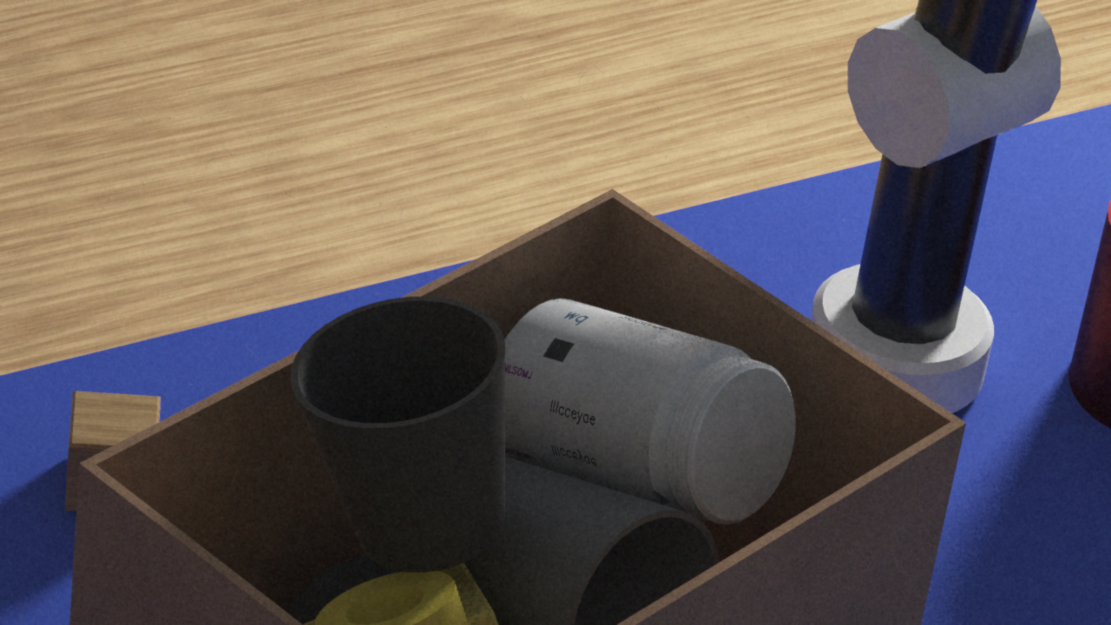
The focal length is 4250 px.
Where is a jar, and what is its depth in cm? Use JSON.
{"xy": [646, 411], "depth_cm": 171.2}
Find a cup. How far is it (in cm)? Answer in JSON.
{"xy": [573, 542], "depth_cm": 169.0}
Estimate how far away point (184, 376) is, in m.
1.96
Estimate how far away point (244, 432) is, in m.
1.71
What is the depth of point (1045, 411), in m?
2.02
